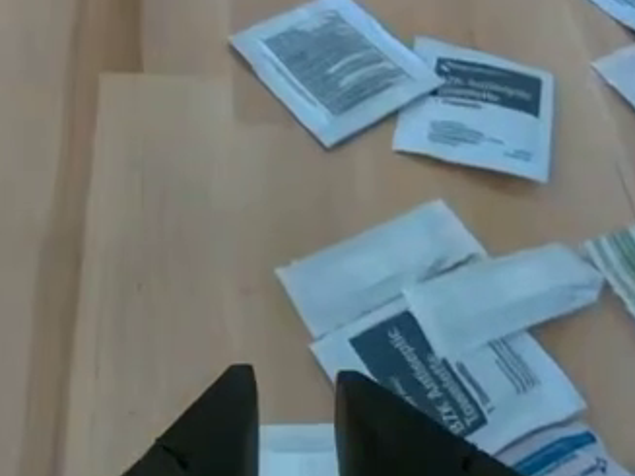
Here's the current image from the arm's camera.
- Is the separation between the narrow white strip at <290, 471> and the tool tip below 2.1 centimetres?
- no
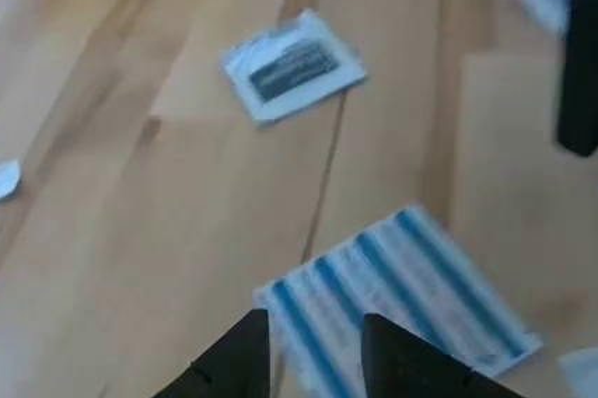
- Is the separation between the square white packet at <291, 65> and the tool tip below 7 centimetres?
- no
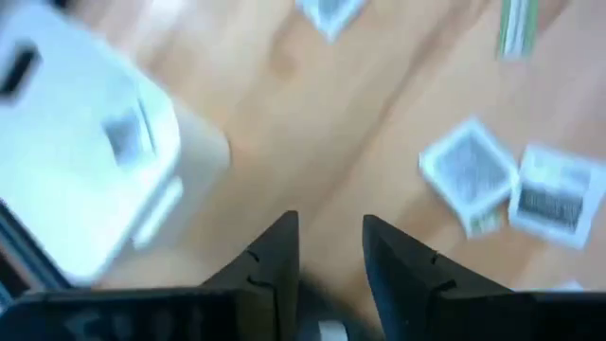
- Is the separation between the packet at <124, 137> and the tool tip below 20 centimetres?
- no
